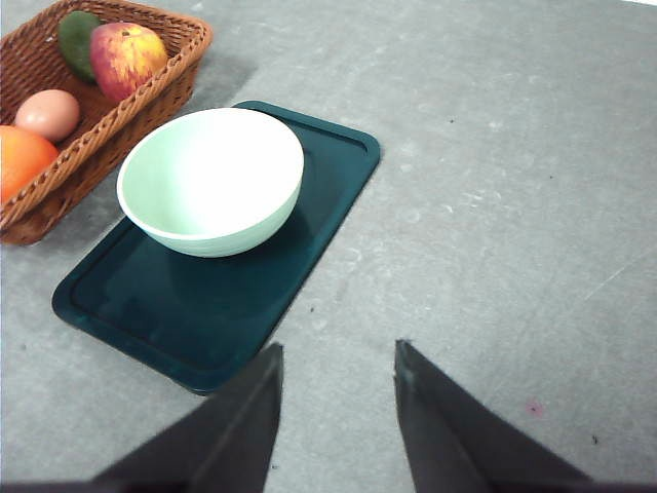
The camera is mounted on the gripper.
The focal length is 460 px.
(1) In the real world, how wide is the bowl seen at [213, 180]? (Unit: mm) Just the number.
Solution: 130
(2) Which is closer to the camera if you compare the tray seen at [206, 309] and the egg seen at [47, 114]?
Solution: tray
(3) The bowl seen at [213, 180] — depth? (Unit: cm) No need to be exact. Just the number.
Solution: 39
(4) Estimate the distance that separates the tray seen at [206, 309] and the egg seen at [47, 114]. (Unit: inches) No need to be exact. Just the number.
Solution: 9
